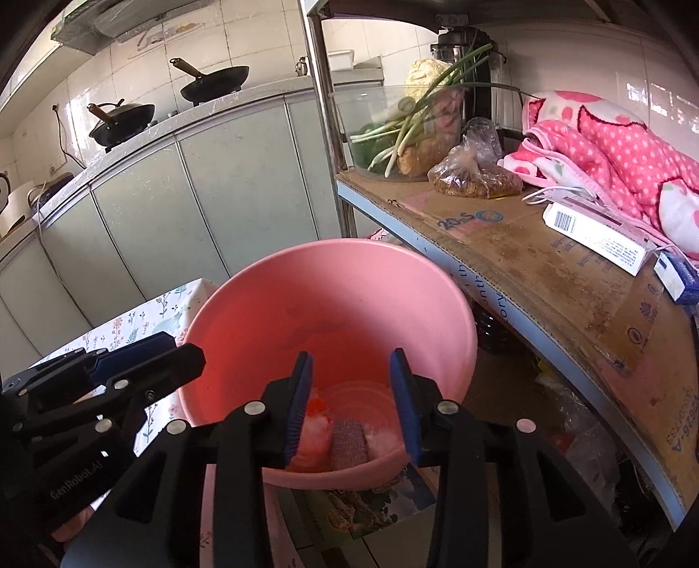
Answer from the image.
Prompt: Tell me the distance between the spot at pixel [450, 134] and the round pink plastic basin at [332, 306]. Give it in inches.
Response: 12.1in

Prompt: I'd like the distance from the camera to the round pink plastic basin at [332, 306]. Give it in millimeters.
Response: 309mm

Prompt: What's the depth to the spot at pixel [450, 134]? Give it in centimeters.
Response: 34.0cm

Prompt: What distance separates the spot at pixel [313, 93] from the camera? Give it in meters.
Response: 0.753m

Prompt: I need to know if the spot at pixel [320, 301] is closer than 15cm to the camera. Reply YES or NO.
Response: NO

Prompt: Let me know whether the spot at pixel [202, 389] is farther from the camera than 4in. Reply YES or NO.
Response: YES

